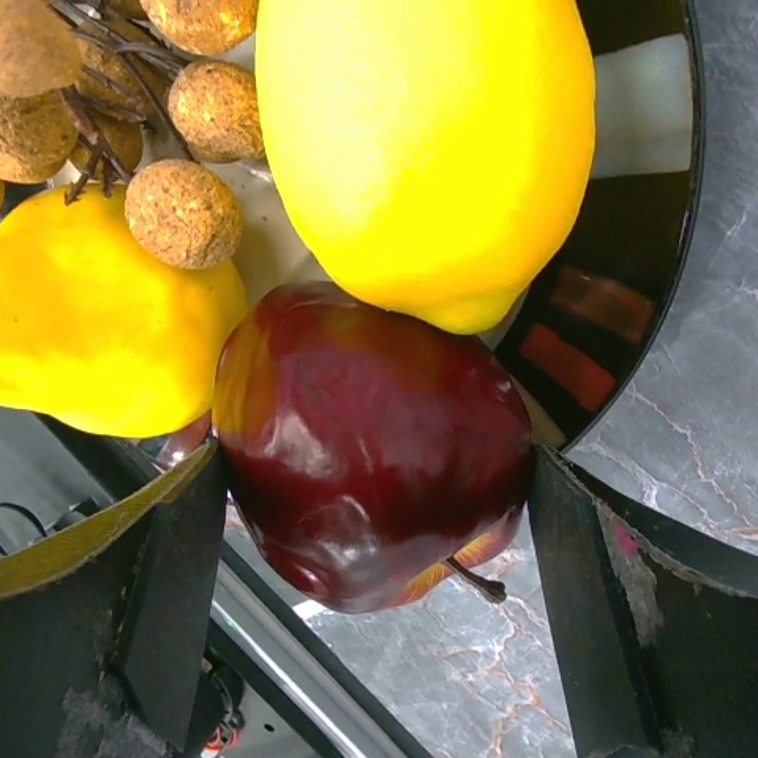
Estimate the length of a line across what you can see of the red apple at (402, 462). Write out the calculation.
True size ≈ 7.5 cm
Opposite edges: (214, 420), (528, 491)
Size in the image = √((528 - 214)² + (491 - 420)²) = 322 px
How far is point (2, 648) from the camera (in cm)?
6.3
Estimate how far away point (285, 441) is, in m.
0.127
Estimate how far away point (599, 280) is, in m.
0.151
